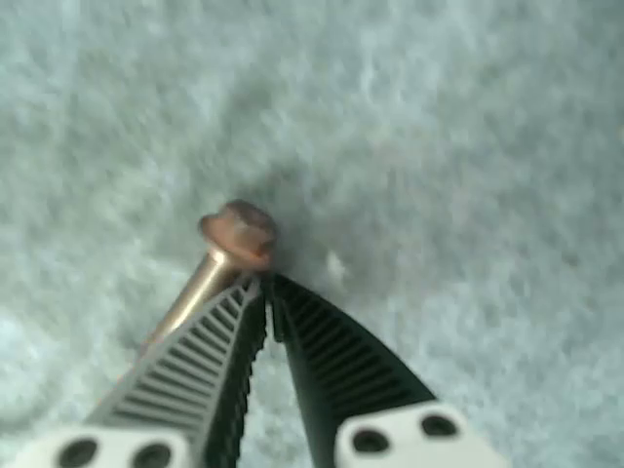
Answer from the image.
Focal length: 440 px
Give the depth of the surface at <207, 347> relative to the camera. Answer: 9.5 cm
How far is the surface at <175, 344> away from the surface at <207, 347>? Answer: 0.7 cm
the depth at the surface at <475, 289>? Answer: 12.2 cm
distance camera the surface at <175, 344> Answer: 9.4 cm
